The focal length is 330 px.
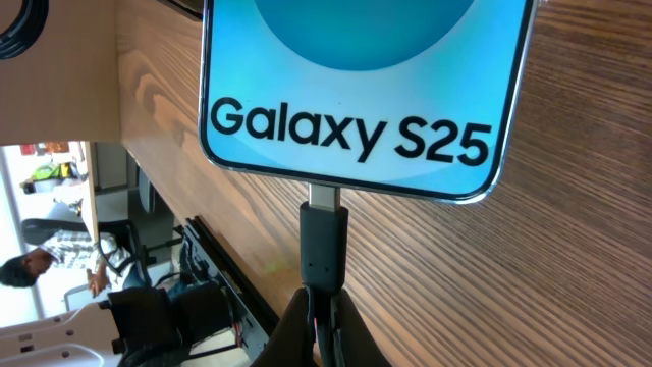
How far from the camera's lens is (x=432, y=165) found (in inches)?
2.80

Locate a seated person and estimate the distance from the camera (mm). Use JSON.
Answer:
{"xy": [41, 254], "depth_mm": 2010}

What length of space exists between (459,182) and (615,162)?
0.134m

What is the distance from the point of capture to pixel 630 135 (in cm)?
14.6

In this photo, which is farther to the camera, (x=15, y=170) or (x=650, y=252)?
(x=15, y=170)

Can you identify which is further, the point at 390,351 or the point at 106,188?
the point at 106,188

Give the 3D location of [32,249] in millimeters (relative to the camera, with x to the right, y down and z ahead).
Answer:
(-1781, 408, 2004)

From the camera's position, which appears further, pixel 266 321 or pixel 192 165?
pixel 192 165

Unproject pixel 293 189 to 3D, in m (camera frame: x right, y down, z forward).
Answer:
(-0.028, 0.006, 0.327)

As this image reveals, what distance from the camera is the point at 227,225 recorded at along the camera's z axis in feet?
1.461

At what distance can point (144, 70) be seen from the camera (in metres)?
0.570

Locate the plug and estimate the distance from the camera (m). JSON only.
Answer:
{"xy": [323, 245], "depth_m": 0.091}

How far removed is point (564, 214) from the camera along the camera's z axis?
0.169 m

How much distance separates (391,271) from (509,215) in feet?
0.331

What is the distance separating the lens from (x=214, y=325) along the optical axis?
1.280ft

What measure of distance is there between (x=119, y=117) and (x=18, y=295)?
2.119 metres

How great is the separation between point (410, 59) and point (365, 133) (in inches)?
0.70

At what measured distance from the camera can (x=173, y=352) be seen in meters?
0.348

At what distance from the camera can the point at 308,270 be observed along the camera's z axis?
9.4 cm
